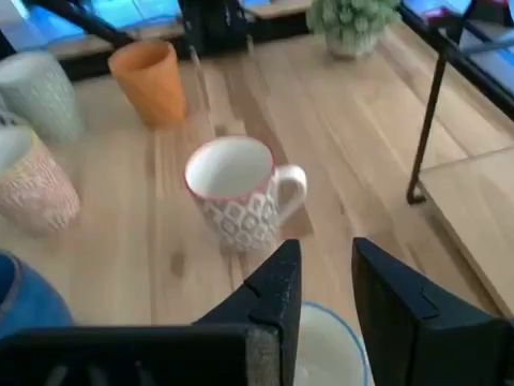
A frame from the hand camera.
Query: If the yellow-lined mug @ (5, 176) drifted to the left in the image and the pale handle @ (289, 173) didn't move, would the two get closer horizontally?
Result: No
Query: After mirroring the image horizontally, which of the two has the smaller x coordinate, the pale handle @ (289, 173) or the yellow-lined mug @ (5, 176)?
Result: The pale handle
